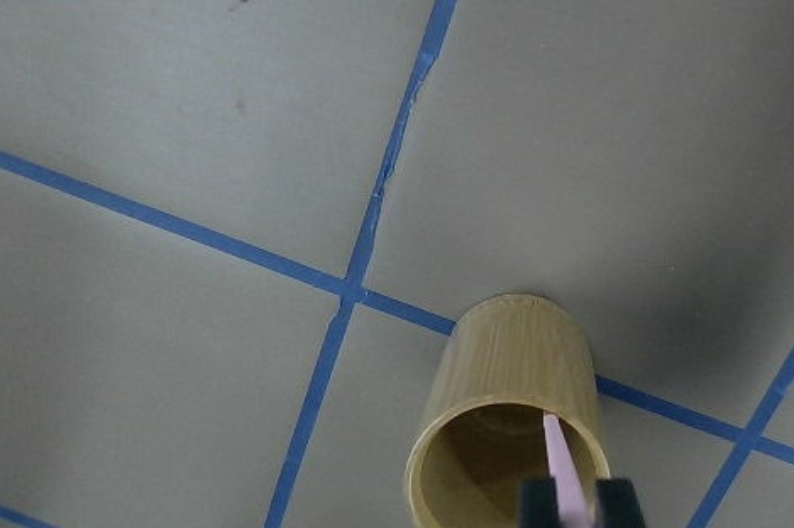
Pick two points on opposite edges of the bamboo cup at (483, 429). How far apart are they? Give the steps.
Physical size ≈ 7.7 cm
Edge pixels: (417, 440), (598, 412)
Apparent size = √((598 - 417)² + (440 - 412)²) = 183 px
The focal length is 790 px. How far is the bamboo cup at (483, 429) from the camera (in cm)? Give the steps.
Depth = focal length × physical size / apparent size = 790 × 7.7 / 183 = 33.2 cm
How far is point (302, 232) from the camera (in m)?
0.42
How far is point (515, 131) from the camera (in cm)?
39.1
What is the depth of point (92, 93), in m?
0.41
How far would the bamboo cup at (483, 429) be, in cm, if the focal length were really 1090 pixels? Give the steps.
Depth = focal length × physical size / apparent size = 1090 × 7.7 / 183 = 45.9 cm
